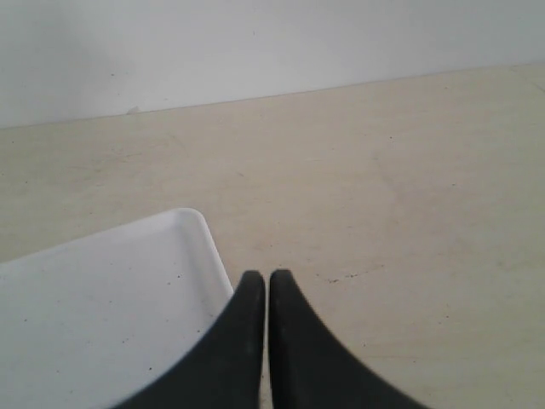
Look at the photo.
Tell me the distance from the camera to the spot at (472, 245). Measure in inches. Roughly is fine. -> Somewhere near 14 inches.
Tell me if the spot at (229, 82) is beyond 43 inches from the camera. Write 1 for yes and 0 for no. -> 0
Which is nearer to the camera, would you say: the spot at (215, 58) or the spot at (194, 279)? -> That's the spot at (194, 279).
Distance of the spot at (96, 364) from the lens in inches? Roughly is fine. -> Looks like 12 inches.
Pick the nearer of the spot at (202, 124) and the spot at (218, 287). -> The spot at (218, 287), by the look of it.
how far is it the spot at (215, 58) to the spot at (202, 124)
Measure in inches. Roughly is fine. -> Approximately 4 inches.
